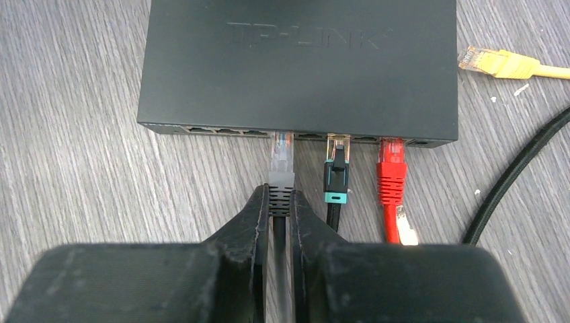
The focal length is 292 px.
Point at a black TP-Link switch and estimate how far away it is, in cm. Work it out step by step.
Pixel: (299, 63)
Endpoints: (142, 73), (457, 73)
Span in the image = 457 - 142 = 315 px
Real span ≈ 15.5 cm
Depth = focal length * real span / span in the image = 292 * 15.5 / 315 = 14.4 cm
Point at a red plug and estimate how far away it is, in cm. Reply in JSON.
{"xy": [391, 172], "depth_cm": 15.1}
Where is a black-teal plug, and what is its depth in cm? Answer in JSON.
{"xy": [336, 176], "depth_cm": 14.7}
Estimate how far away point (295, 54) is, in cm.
14.3
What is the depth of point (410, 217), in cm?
16.2
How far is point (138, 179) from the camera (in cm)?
16.4
